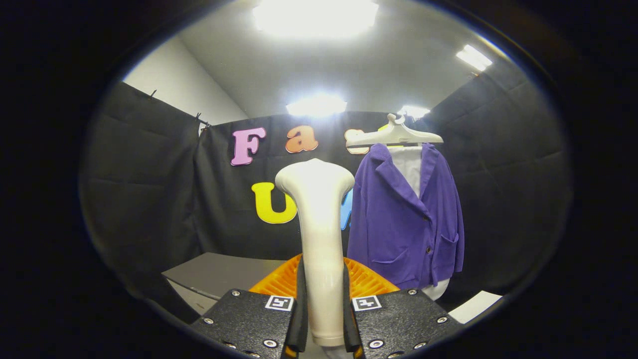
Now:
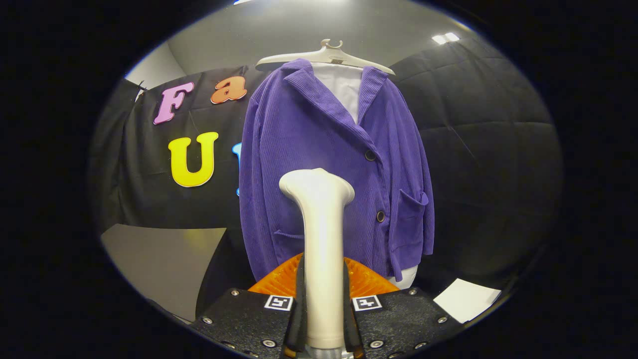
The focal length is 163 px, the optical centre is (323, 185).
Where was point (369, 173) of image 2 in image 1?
[424, 228]
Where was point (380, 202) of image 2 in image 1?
[429, 242]
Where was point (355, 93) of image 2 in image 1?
[418, 174]
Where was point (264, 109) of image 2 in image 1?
[367, 193]
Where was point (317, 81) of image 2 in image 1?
[397, 171]
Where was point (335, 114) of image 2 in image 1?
[408, 197]
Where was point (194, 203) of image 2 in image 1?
[278, 236]
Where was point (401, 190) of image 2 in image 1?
[442, 235]
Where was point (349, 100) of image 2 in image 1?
[414, 180]
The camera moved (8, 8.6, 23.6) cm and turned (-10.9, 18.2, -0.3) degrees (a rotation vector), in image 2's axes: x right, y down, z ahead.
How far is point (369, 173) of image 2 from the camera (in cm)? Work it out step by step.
Match in image 1: (424, 228)
Lens distortion: too large to triangulate
Estimated depth ≈ 27.9 cm
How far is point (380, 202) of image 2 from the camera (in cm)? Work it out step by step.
Match in image 1: (429, 242)
Lens distortion: too large to triangulate
Estimated depth ≈ 27.5 cm
